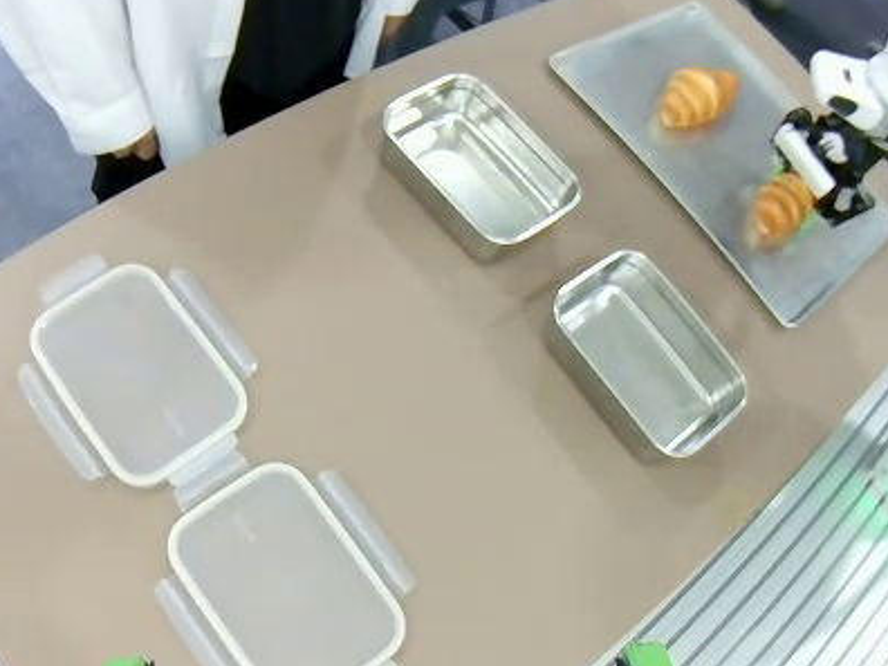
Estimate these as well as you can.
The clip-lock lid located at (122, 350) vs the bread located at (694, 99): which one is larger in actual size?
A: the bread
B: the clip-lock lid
B
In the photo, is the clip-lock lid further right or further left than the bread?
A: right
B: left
B
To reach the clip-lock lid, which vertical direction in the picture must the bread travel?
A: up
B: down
B
